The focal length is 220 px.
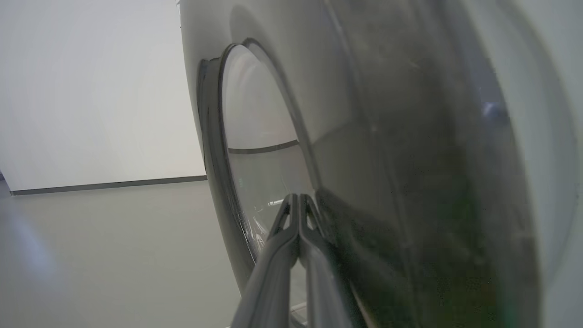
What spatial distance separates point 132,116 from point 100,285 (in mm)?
811

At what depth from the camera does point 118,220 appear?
1.054m

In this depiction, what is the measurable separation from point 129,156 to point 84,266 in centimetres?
60.9

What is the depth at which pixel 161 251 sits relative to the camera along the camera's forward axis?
843 millimetres

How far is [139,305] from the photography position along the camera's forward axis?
2.043ft

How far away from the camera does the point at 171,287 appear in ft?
2.231

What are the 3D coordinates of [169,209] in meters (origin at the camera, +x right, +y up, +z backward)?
(-0.636, -0.239, -1.154)

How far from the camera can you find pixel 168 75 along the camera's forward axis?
1.050 metres

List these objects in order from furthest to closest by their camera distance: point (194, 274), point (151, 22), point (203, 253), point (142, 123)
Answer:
point (142, 123) → point (151, 22) → point (203, 253) → point (194, 274)

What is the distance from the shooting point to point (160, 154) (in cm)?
122.0

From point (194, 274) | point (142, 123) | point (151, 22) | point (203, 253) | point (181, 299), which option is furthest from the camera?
point (142, 123)

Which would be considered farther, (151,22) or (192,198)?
(192,198)

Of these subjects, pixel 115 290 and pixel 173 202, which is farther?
pixel 173 202

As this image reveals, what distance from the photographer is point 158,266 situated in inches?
30.27

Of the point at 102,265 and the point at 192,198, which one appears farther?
the point at 192,198

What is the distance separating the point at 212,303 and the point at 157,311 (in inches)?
5.83

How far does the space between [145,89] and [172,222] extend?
0.689 metres

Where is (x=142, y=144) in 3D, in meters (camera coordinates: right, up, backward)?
(-0.834, 0.110, -1.233)

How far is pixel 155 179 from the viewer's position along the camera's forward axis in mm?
1244

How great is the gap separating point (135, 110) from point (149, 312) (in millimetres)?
966

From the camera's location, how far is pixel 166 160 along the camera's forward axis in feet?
3.972

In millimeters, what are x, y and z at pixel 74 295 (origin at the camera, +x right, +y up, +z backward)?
(-682, -412, -659)

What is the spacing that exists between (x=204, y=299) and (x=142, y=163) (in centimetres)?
95.3
